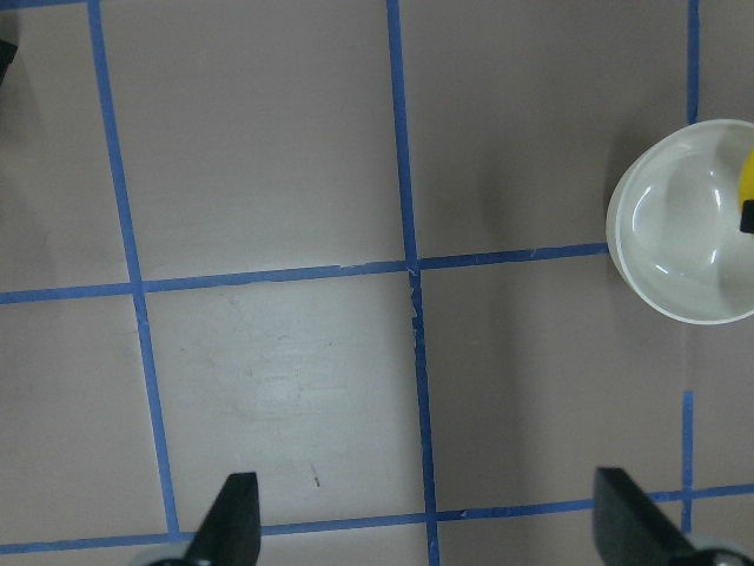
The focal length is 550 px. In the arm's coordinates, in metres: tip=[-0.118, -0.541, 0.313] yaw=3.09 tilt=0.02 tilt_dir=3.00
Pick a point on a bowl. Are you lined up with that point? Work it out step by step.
Bowl: at (681, 252)
Spot straight below the gripper: (390, 308)
Offset right in the image ≈ 0.252 m
Offset up in the image ≈ 0.044 m
Image right, in the arm's axes = (cos(yaw), sin(yaw)) = (cos(3.09), sin(3.09)) = (-0.999, 0.052)
Image up, in the arm's axes = (-sin(yaw), cos(yaw)) = (-0.052, -0.999)
Move = offset right * image right + offset up * image up = 0.252 * (-0.999, 0.052) + 0.044 * (-0.052, -0.999) = (-0.254, -0.031) m
Goal = tip + move = (-0.118, -0.541) + (-0.254, -0.031) = (-0.372, -0.572) m
Distance to move = sqrt((-0.254)^2 + (-0.031)^2) = 0.256 m
Lined up (within 0.02 m)? 0.256 >= 0.02, so no
